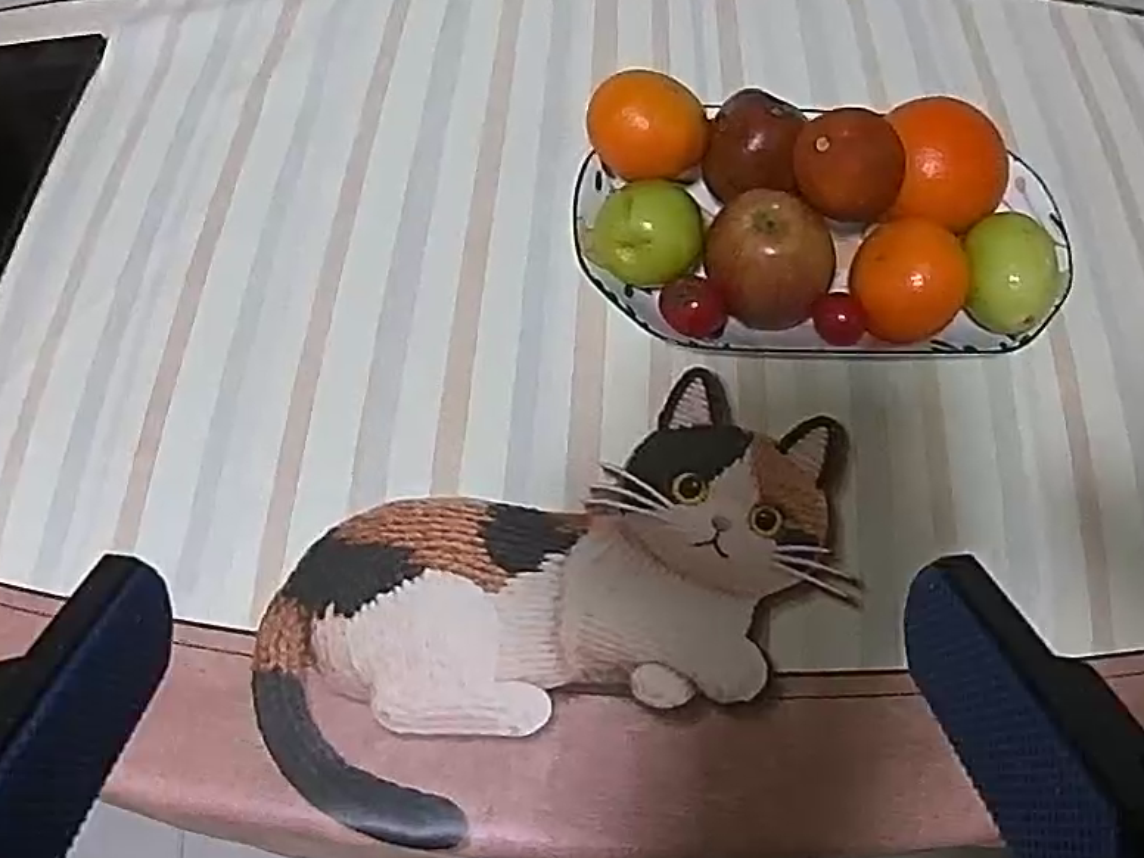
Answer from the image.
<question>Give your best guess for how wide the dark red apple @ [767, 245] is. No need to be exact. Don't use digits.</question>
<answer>Six centimetres.</answer>
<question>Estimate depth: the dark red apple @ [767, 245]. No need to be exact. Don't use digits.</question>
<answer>Forty-one centimetres.</answer>
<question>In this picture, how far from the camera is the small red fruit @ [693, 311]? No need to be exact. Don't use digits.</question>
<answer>Forty-two centimetres.</answer>
